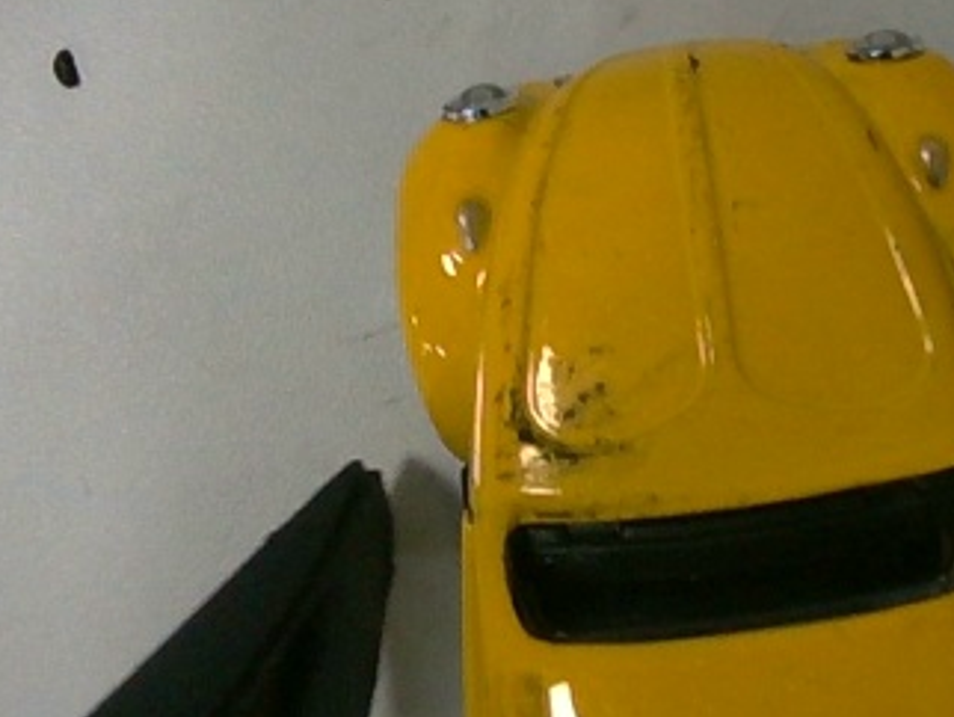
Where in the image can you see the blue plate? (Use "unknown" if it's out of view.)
unknown
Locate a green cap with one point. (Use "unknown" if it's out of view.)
unknown
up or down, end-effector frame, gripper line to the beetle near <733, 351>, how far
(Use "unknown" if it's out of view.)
Approximately 20 mm up.
